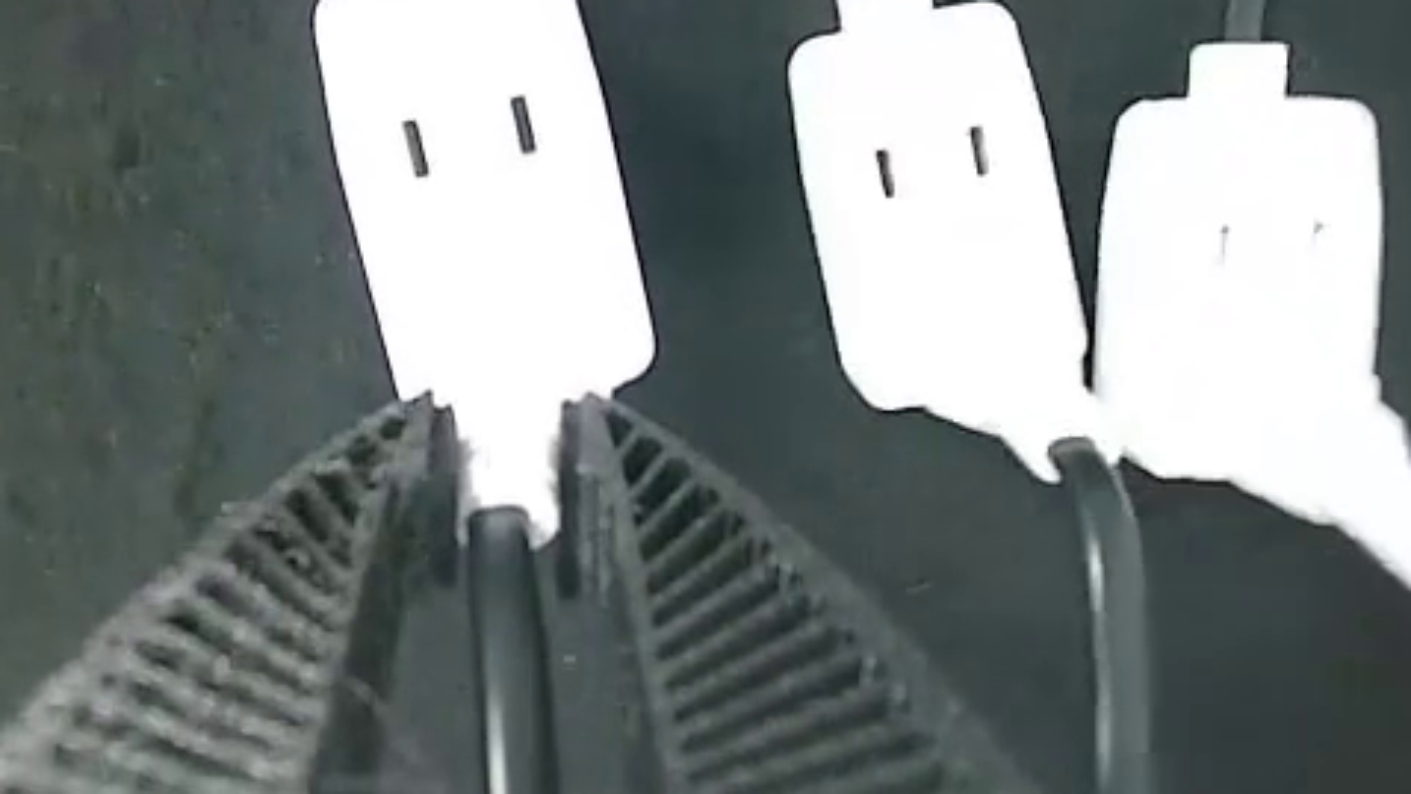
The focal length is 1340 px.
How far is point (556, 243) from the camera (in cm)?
14.1
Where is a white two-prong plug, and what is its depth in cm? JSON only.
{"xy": [515, 479], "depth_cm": 13.4}
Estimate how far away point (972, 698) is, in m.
0.198
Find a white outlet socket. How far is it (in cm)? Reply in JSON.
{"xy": [485, 205], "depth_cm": 14.0}
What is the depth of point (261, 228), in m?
0.189
